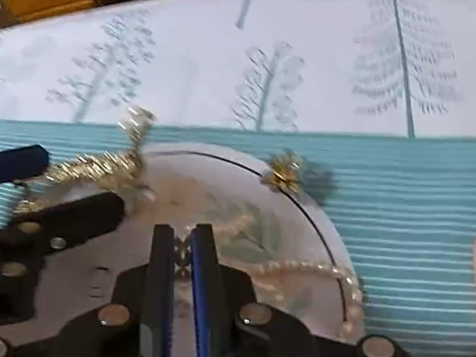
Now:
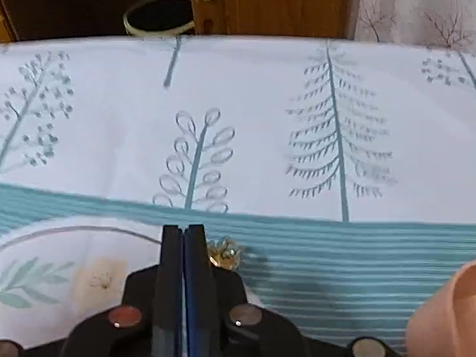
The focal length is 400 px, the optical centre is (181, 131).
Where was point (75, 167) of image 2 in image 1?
[155, 103]
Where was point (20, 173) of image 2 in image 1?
[105, 113]
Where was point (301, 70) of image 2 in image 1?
[366, 3]
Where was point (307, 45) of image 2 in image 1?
out of view
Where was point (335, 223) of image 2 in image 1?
[400, 138]
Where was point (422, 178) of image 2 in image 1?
out of view
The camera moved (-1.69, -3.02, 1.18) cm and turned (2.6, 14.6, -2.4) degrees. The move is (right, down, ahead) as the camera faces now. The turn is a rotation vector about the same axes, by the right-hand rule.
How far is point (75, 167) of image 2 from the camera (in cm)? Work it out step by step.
Match in image 1: (155, 103)
Lens distortion: small
With the camera's turn undone = (155, 103) rotated by (-2.6, -14.6, 2.4) degrees = (50, 117)
Parallax in y = 117 - 167 = -50 px
Pixels from centre = 117 - 131 = -14 px
Depth = (focal length * move down - pixels from centre * move ahead) / parallax = (400 * (-3.02) - (-14) * 1.18) / (-50) = (-1208 - (-16.52)) / (-50) = -1191.48 / (-50) = 23.8 cm
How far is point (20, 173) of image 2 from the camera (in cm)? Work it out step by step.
Match in image 1: (105, 113)
Lens distortion: too large to triangulate
Depth: about 23.5 cm
